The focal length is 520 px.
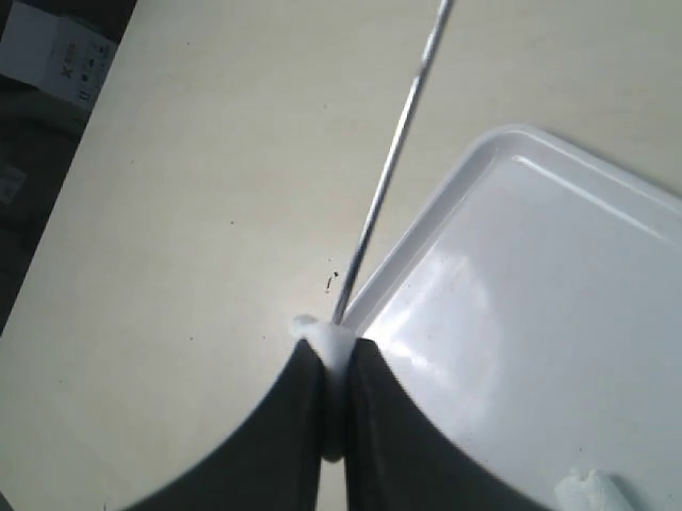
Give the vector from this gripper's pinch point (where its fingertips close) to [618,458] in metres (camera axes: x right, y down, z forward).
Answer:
(0.123, 0.067, 0.113)

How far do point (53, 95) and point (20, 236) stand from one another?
52.8 centimetres

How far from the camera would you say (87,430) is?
0.507 meters

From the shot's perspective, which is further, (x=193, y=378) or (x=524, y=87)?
(x=193, y=378)

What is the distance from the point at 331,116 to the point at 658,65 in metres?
0.232

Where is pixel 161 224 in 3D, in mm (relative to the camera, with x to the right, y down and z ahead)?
(-185, -9, 549)

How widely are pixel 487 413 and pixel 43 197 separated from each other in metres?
1.701

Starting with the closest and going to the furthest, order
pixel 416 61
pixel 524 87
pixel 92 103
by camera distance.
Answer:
pixel 524 87 → pixel 416 61 → pixel 92 103

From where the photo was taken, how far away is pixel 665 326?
0.238 meters

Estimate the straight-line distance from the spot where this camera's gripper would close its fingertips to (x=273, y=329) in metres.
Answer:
0.284

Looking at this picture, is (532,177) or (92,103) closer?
(532,177)

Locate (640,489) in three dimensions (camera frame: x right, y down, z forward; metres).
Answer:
(0.128, 0.109, 0.225)

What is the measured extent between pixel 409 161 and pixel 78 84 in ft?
4.085

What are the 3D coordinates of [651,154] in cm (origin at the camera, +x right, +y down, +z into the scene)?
(15.9, -4.0, 26.9)

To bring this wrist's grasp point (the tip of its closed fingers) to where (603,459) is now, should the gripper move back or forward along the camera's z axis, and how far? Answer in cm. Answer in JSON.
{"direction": "forward", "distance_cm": 11.6}

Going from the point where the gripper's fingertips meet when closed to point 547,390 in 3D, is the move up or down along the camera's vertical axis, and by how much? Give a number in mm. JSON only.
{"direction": "down", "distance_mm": 45}

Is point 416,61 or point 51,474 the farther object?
point 51,474

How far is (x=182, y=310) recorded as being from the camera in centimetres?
47.7

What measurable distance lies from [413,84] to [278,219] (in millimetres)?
152

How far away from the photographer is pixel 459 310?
0.303 m

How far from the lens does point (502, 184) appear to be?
312 millimetres

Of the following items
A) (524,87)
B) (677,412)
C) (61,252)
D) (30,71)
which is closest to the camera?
(677,412)

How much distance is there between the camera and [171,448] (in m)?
0.424

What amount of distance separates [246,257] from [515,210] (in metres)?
0.232

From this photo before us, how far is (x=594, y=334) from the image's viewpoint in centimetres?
25.5

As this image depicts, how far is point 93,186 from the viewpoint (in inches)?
27.08

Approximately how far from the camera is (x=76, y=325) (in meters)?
0.594
